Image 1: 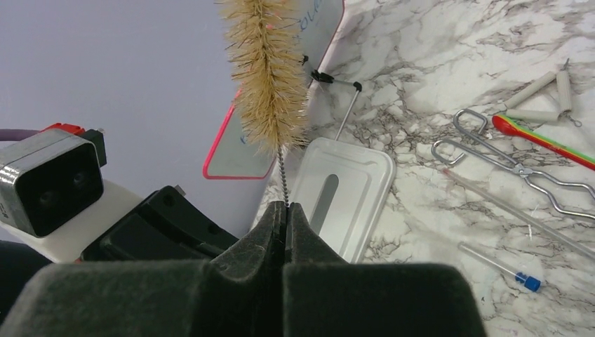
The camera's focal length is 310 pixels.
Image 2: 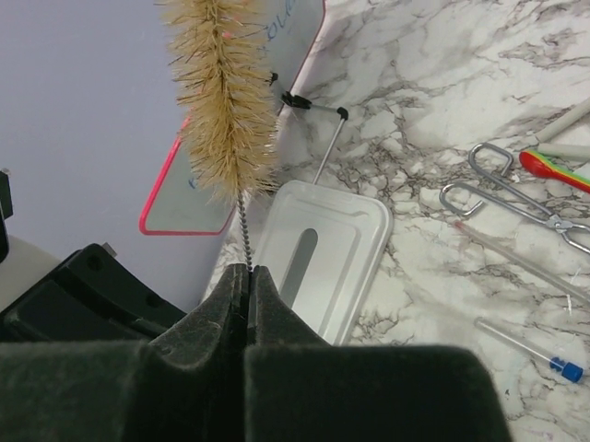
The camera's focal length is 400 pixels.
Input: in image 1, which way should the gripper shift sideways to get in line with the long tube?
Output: right
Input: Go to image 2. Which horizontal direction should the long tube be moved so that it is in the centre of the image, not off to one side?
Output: left
